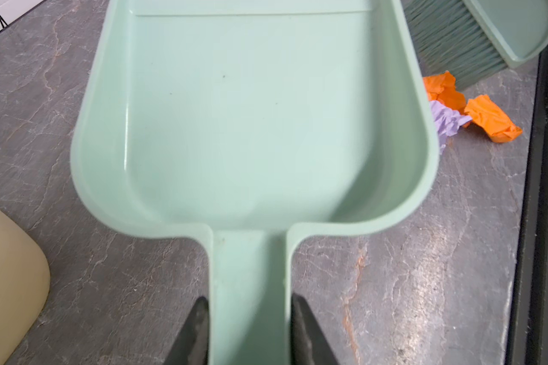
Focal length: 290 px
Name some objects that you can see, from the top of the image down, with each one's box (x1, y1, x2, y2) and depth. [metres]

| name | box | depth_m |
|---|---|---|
| orange crumpled paper | [423, 72, 466, 113] | 0.325 |
| orange crumpled paper | [464, 95, 523, 143] | 0.312 |
| purple crumpled paper | [430, 100, 472, 154] | 0.313 |

